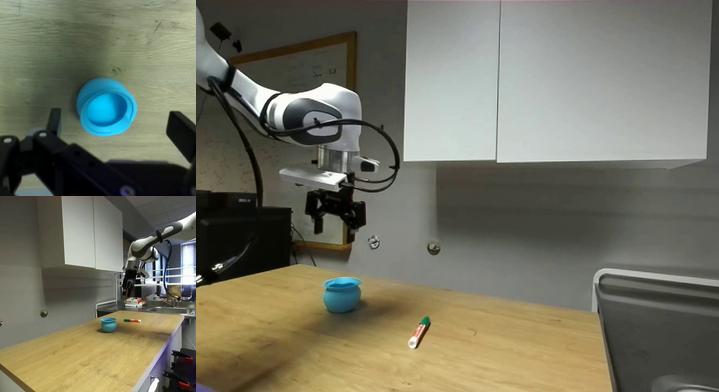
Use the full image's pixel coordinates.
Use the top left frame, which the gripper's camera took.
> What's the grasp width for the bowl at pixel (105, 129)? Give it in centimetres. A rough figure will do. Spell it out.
ten centimetres
